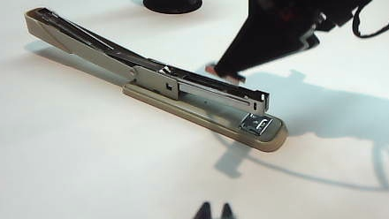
Prompt: How far must I push the gripper forward so the fingertips line up with the silver magazine at [216, 89]?
Response: 0.224 m

